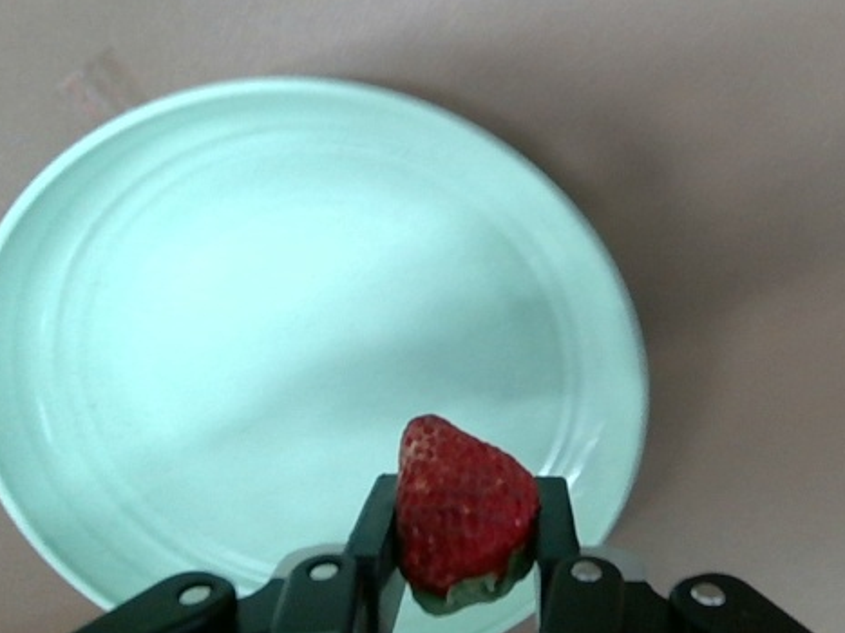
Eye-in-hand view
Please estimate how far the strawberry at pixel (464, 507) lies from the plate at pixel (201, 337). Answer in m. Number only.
0.127
